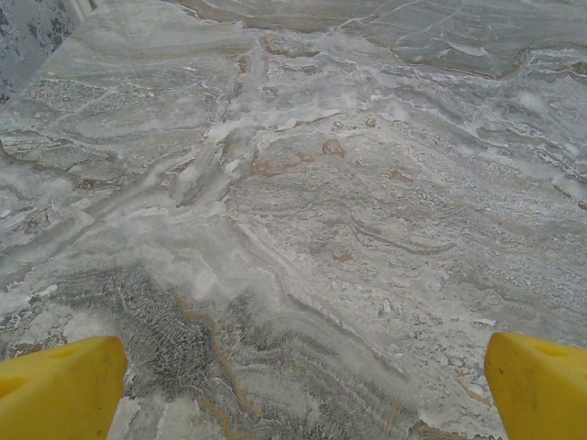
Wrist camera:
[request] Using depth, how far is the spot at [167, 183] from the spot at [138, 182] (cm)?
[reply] About 1.7 centimeters.
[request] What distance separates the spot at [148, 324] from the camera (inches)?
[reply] About 6.2 inches.
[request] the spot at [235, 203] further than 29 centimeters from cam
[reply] No.
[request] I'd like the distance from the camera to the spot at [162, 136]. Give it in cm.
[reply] About 22.9 centimeters.
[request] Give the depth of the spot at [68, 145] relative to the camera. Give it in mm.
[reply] About 227 millimeters.
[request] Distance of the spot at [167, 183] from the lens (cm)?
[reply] About 20.5 centimeters.
